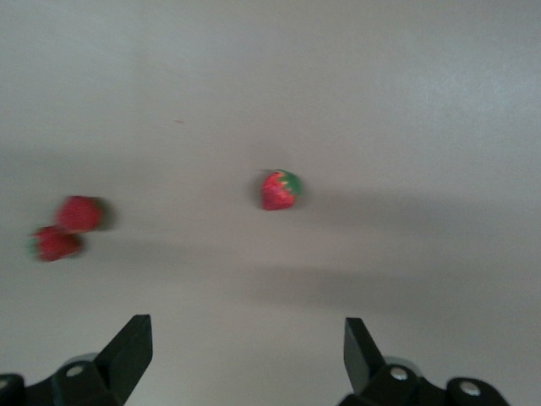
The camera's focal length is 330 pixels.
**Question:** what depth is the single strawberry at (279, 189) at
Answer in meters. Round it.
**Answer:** 0.27

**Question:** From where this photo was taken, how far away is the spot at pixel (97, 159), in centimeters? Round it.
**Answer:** 28

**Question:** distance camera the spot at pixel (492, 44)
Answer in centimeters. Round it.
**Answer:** 26

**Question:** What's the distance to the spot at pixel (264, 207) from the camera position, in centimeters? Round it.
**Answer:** 28

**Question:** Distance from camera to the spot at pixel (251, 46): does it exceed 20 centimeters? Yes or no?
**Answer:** yes

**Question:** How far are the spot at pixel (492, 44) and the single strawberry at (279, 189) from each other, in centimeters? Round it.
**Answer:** 21

